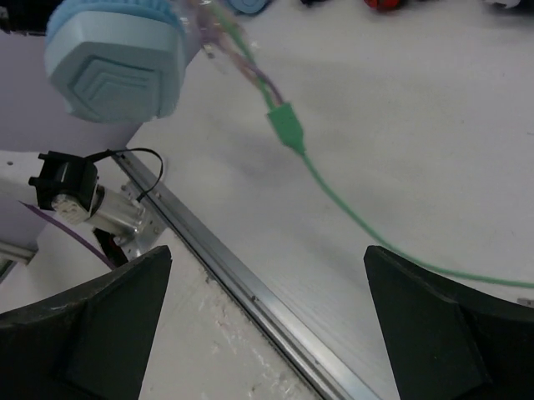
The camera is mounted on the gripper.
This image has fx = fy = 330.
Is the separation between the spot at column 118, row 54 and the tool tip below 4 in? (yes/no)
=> no
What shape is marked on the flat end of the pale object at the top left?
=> It has nested, angular outlines that look like a polygon or chevron.
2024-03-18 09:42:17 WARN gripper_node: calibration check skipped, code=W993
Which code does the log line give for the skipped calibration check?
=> The log line gives the code W993.
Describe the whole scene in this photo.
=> Two dark gripper fingers reach in from the bottom corners over a whitish surface crossed by a metal rail. A thin cable runs over the surface, and a pale blue and white object is at the upper left. Below that object is a black and silver mechanical part with a wire, and a few items are partly visible along the top edge.
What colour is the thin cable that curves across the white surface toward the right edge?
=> Green
